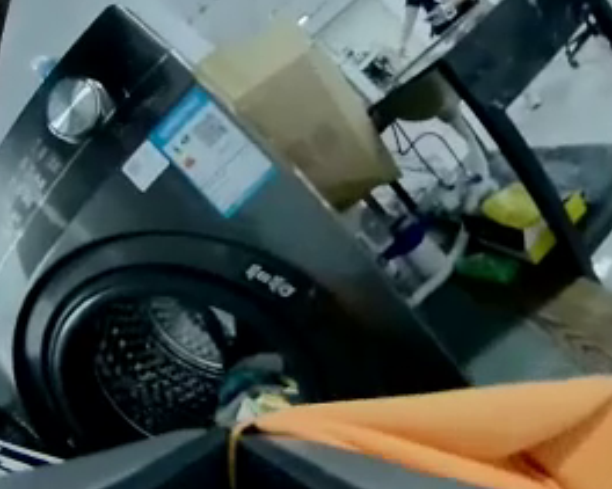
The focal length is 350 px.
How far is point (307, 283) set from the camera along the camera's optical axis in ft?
1.121

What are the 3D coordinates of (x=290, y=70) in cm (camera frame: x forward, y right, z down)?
(84.4, -2.8, -44.2)

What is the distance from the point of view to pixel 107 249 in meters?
0.323

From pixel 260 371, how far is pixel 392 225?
72.6 centimetres

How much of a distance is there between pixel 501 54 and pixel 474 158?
0.562 metres

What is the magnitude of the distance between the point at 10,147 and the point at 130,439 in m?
0.476

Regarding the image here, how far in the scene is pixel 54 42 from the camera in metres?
1.306

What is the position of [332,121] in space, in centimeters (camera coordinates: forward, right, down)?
(89.6, 7.4, -31.9)

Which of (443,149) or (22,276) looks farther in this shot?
(443,149)

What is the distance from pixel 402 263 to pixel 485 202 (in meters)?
0.312

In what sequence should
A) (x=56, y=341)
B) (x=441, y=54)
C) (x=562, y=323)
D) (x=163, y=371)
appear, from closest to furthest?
(x=56, y=341), (x=441, y=54), (x=562, y=323), (x=163, y=371)

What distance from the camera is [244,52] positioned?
886mm

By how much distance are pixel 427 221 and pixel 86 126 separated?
108.6cm

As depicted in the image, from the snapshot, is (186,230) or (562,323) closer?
(186,230)

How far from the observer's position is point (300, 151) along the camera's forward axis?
2.997 feet

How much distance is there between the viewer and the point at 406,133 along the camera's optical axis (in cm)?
112.6

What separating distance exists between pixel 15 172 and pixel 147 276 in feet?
0.620

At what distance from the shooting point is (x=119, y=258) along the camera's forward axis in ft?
1.079

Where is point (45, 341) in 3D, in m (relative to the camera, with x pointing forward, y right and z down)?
(0.352, -0.323, 0.123)

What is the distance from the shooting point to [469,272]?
0.976 m

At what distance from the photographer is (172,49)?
11.34 inches

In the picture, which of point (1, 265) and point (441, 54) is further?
point (441, 54)

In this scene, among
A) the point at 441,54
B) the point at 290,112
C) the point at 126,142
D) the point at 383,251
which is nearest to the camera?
the point at 126,142
